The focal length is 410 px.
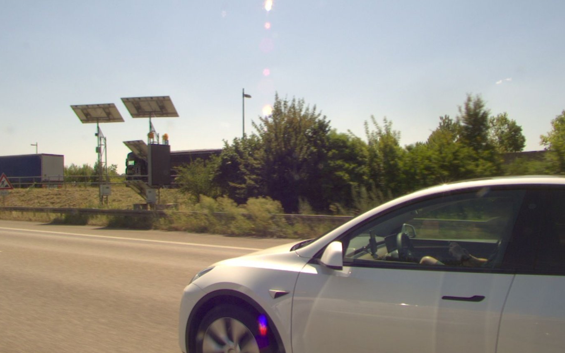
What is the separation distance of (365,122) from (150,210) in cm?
1211

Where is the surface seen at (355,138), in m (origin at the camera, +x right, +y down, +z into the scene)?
(3.33, -1.69, 18.93)

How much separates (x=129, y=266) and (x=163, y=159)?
43.2 feet

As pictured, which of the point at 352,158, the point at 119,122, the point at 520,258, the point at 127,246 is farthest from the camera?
the point at 119,122

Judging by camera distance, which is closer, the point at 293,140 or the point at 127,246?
the point at 127,246

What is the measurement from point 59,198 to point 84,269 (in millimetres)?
23888

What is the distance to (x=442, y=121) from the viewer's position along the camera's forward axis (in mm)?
45823

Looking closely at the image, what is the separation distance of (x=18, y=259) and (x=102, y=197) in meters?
15.0

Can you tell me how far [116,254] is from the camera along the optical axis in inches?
395

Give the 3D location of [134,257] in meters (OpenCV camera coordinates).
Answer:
(-3.61, 1.89, 9.64)

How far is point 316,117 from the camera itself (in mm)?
21276

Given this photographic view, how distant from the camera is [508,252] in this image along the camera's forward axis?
3.60 meters

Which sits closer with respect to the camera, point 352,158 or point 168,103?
point 352,158

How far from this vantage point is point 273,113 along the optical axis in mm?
21449

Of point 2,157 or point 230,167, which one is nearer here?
point 230,167

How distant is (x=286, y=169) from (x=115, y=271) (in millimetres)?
12809

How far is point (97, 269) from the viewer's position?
7.90m

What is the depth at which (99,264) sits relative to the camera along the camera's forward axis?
28.2ft

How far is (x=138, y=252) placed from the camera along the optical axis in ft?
34.5

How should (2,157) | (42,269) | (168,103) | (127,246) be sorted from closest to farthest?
(42,269) < (127,246) < (168,103) < (2,157)

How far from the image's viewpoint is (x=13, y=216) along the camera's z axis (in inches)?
907

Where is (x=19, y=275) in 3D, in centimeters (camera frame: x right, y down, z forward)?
(-496, 178, 735)

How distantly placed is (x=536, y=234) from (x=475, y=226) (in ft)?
1.01
